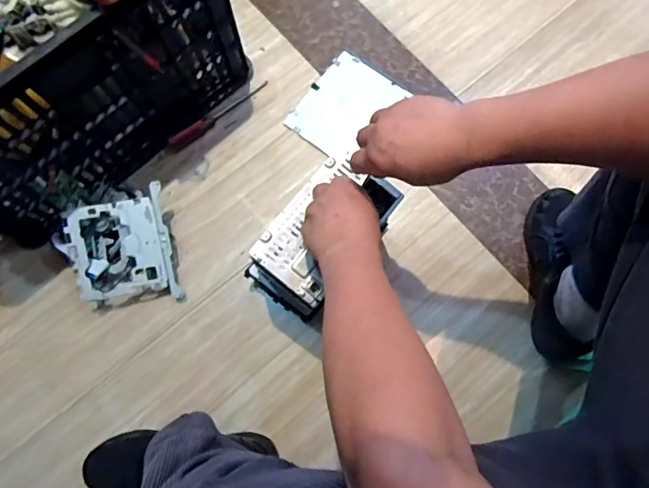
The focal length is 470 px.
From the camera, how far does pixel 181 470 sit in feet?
1.252

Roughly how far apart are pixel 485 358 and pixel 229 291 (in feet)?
1.357

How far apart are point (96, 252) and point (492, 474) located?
0.651 metres

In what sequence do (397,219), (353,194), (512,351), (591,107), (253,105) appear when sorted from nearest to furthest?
(591,107)
(353,194)
(512,351)
(397,219)
(253,105)

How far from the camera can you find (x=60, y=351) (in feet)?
2.496

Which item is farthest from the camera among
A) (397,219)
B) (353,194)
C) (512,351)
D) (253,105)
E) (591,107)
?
(253,105)

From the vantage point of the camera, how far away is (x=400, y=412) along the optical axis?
0.840ft

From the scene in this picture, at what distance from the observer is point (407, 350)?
30.4cm

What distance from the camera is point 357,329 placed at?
1.041 feet

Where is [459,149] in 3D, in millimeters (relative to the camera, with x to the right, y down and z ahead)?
(113, -79, 389)

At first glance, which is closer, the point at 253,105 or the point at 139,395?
the point at 139,395

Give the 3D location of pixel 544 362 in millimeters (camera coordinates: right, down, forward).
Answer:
(331, 179, 682)

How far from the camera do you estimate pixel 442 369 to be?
70.0 centimetres

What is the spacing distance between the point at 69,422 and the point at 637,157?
816mm

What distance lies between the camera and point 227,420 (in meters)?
0.705

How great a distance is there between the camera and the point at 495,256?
737 mm

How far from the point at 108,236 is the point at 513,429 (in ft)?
2.258

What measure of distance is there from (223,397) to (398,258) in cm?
34.9

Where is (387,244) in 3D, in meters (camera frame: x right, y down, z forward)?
(0.103, 0.001, 0.753)

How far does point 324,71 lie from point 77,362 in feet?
2.106

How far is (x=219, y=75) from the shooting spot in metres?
0.822

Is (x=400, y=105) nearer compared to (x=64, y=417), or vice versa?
(x=400, y=105)

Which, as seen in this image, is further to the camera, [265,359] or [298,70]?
[298,70]
